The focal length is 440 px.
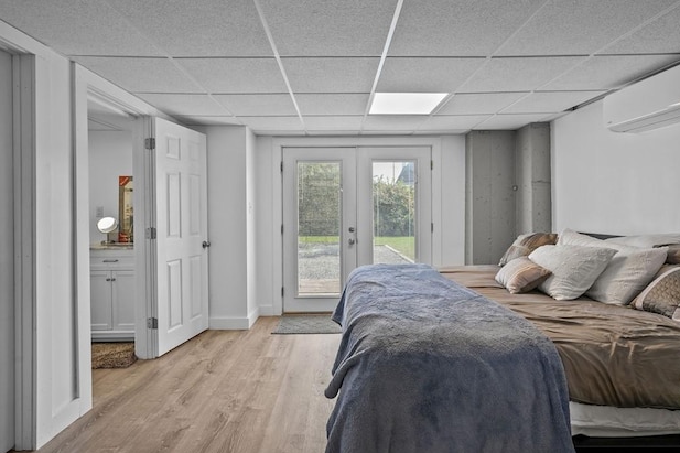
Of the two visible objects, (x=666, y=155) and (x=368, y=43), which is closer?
(x=368, y=43)

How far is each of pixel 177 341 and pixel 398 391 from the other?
3102 millimetres

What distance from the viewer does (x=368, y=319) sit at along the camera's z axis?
75.1 inches

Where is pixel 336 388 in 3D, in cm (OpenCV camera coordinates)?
(-1, 60, 164)

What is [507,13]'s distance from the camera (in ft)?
6.64

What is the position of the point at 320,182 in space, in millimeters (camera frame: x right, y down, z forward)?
(-237, -528, 5282)

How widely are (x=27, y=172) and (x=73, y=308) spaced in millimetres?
846

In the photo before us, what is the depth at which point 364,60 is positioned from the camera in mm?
2639

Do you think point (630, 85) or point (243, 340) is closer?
point (630, 85)

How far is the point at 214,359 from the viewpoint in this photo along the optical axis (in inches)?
144

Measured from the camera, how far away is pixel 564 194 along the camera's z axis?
13.9ft

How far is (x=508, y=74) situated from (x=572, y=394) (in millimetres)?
2102

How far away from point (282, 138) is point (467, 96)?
2.42 meters

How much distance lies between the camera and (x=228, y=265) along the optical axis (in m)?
4.66

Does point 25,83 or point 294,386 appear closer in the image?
point 25,83

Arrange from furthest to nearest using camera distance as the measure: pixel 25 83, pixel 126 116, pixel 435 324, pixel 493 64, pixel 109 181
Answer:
pixel 109 181
pixel 126 116
pixel 493 64
pixel 25 83
pixel 435 324

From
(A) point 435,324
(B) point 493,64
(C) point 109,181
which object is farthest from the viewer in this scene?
(C) point 109,181

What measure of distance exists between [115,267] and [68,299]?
1565mm

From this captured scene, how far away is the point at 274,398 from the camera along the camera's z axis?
2.86 m

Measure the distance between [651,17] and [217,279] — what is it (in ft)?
13.4

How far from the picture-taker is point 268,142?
521 cm

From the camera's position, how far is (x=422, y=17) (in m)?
2.07

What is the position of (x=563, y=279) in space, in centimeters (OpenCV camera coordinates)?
(132, 31, 260)
